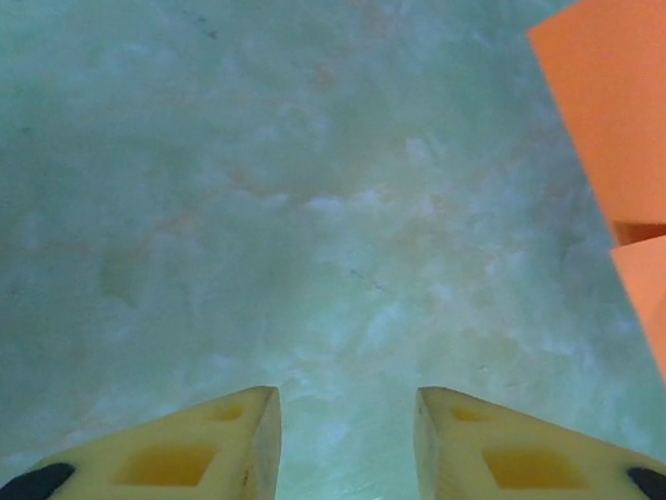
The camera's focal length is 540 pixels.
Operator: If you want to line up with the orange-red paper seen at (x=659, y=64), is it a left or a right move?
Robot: right
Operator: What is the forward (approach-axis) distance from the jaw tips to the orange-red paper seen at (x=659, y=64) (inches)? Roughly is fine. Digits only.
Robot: 5
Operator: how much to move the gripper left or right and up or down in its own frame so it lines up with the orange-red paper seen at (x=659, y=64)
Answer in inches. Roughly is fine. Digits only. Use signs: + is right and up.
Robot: (5, 1)
